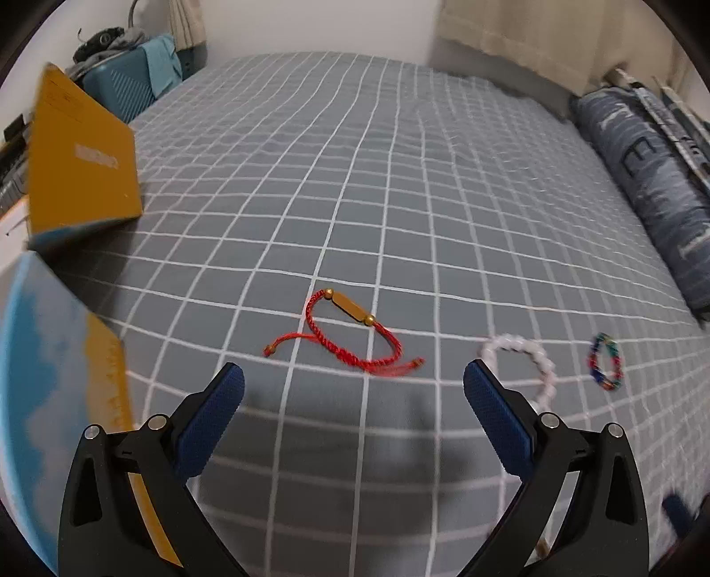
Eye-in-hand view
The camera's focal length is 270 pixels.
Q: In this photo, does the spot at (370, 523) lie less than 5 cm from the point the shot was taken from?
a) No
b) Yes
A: a
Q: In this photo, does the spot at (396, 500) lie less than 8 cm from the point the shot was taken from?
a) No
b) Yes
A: a
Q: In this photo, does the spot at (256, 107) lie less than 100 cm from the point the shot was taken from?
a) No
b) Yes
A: b
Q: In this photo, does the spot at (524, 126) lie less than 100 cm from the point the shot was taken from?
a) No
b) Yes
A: b
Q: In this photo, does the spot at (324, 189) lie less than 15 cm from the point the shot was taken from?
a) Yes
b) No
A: b
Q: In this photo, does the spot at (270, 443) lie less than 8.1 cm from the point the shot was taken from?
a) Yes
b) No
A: b
